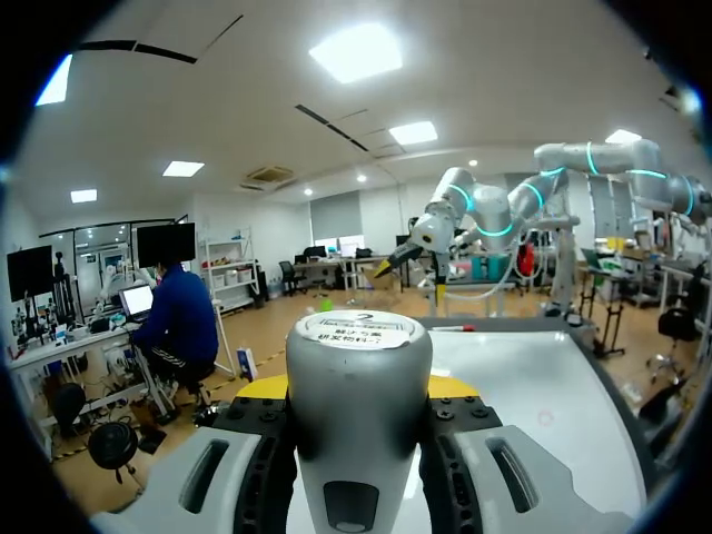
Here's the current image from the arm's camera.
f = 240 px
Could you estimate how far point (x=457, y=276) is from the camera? 1.66 m.
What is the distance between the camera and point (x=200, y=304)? 1.16 m.
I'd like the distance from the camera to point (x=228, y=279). 4.22 m.
